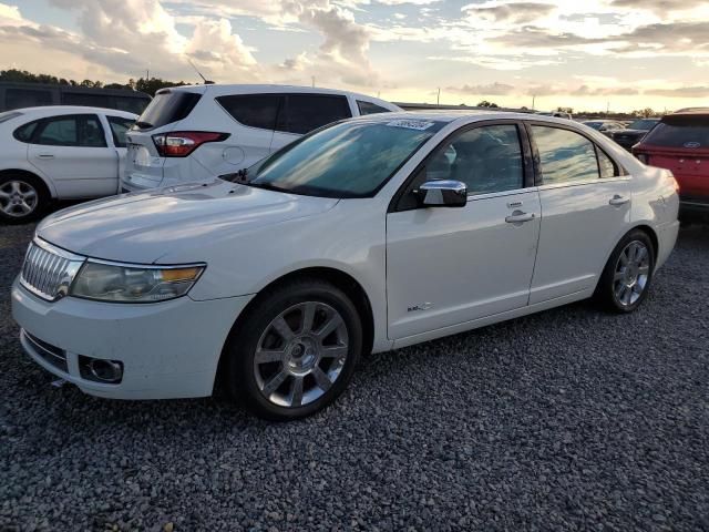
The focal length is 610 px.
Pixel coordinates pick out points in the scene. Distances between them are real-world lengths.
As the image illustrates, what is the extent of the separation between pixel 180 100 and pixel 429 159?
149 inches

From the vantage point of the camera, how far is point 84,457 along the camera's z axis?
9.03ft

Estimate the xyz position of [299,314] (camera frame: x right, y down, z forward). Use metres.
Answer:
(-0.28, 0.24, 3.07)

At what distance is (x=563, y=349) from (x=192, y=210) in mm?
2661

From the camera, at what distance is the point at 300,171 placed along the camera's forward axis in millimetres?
3854

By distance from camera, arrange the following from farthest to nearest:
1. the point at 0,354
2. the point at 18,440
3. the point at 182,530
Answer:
the point at 0,354
the point at 18,440
the point at 182,530

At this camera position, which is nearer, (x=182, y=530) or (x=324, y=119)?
(x=182, y=530)

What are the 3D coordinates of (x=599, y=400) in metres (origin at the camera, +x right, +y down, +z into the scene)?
(1.41, 0.77, 3.50)

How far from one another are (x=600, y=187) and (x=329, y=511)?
3.21 m

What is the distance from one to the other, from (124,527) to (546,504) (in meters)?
1.71

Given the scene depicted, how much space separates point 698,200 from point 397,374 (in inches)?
220

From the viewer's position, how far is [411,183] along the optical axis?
3.45 m

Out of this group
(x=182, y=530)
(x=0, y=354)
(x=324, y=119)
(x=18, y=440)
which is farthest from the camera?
(x=324, y=119)

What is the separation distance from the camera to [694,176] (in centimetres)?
745

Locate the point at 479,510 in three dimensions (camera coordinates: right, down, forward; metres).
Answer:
(0.52, 1.01, 2.52)

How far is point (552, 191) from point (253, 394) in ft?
8.09

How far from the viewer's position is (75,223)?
125 inches

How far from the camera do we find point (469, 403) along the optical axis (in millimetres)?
3406

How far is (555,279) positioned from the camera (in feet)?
14.0

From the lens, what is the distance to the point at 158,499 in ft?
8.21

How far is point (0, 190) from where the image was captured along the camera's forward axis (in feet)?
25.4

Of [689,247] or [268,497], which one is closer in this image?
[268,497]
